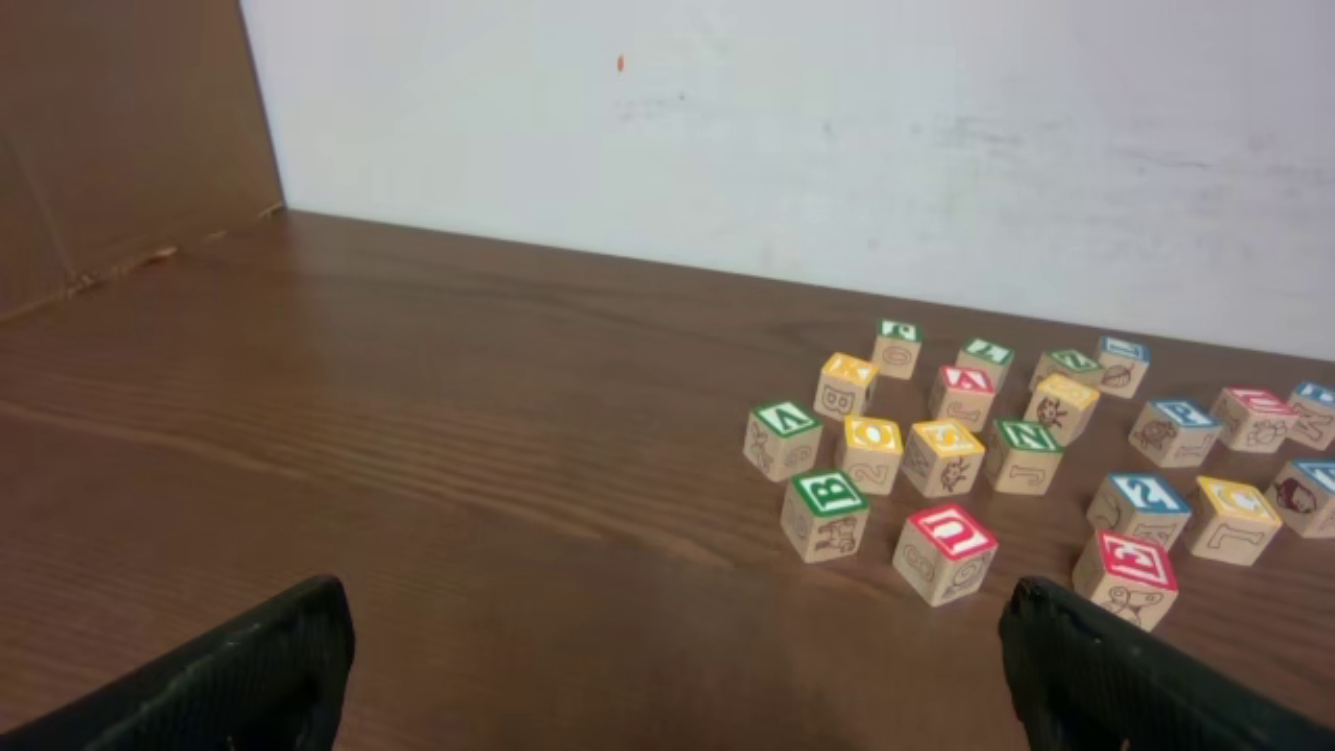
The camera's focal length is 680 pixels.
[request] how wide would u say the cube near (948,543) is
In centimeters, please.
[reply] 4.4
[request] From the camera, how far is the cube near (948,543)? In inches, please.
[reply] 11.8
